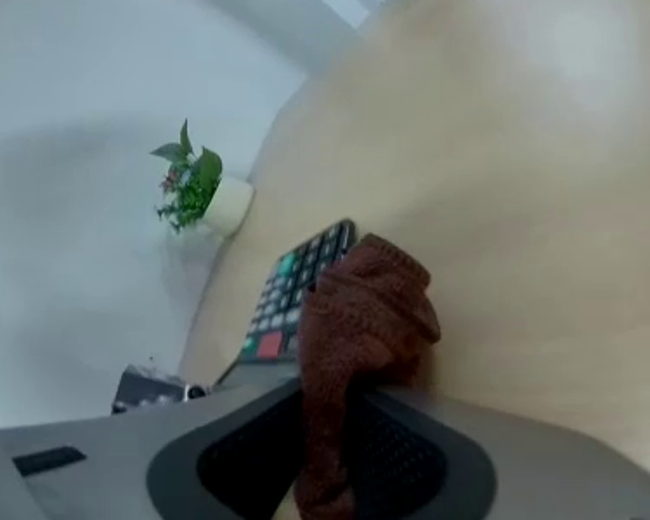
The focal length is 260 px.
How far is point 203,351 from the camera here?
0.402 m

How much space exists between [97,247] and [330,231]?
0.524m

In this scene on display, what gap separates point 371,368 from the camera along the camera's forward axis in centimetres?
9.5

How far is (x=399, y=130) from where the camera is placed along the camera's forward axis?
0.222m

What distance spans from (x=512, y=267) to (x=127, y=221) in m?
0.652

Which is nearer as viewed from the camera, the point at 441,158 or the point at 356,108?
the point at 441,158

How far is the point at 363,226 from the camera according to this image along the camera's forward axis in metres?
0.210

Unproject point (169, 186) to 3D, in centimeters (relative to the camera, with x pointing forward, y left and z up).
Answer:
(45.3, 30.3, 13.9)

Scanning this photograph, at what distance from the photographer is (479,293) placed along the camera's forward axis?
0.116 meters

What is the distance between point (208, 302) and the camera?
489mm

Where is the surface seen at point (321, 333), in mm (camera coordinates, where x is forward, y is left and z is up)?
(97, 1, -28)

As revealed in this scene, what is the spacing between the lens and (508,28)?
0.149m

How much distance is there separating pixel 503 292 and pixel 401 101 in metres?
0.226

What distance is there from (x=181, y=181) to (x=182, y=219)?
0.250ft

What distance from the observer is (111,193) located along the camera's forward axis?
47.7 centimetres

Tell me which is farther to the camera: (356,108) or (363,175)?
(356,108)

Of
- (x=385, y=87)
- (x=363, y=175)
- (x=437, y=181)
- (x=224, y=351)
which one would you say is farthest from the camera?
(x=224, y=351)

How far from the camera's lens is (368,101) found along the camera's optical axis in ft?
0.988

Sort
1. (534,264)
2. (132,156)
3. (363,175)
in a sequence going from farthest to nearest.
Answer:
(132,156) > (363,175) > (534,264)

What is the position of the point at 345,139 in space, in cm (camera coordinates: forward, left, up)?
(30.4, -2.5, 15.0)

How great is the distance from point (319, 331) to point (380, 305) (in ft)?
0.082

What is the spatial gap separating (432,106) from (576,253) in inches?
6.88

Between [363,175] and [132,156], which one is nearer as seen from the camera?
[363,175]
